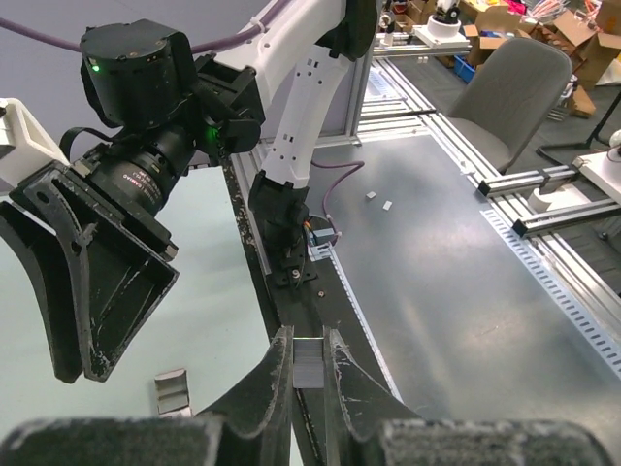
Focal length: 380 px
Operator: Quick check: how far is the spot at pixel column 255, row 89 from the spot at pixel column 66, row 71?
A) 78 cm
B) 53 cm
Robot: B
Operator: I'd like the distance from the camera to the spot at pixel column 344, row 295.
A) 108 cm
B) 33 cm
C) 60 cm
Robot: C
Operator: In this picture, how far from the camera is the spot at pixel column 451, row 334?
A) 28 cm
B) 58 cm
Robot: B
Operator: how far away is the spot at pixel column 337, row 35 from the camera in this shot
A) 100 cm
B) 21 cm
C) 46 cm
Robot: C
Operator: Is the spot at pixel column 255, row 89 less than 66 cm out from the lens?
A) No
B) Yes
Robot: B
